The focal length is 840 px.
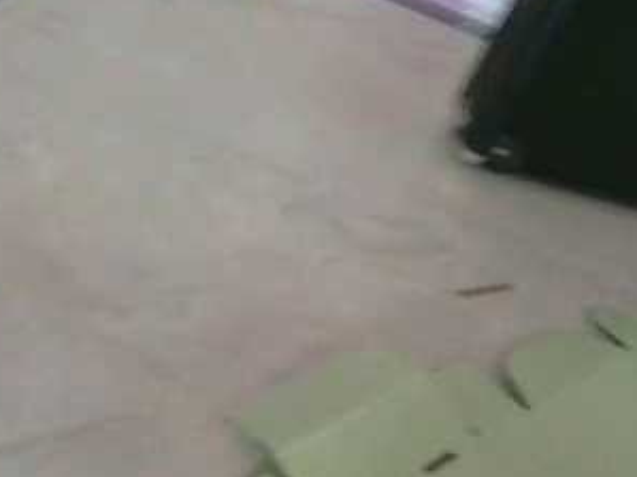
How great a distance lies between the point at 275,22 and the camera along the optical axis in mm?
623

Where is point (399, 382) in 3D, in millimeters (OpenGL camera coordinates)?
(43, -77, -441)

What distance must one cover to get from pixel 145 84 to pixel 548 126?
0.256 m

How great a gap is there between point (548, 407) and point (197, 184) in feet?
0.793

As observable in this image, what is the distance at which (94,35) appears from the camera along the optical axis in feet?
1.833

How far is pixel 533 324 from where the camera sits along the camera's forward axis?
19.91 inches

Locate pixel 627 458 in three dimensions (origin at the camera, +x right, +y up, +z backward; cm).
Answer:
(17.5, -12.5, -46.0)

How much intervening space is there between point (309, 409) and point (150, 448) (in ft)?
0.268

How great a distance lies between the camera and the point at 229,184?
50.8 centimetres

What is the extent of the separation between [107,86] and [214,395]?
0.222 metres

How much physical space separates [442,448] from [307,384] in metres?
0.077

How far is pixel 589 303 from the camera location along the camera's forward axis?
530 mm

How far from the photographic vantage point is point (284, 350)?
17.45 inches

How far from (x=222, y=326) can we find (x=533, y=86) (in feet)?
0.779

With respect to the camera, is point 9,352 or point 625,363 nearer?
point 9,352

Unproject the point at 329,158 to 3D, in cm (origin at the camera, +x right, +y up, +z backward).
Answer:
(0.7, 5.0, -54.7)

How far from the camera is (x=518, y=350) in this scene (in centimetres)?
48.8

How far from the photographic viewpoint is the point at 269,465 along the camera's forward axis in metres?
0.399

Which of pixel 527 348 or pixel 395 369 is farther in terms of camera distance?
pixel 527 348

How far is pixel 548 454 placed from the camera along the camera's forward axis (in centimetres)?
44.7

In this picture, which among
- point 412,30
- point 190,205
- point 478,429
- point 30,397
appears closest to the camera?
point 30,397

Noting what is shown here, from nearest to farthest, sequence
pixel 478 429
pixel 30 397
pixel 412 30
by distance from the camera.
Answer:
pixel 30 397
pixel 478 429
pixel 412 30
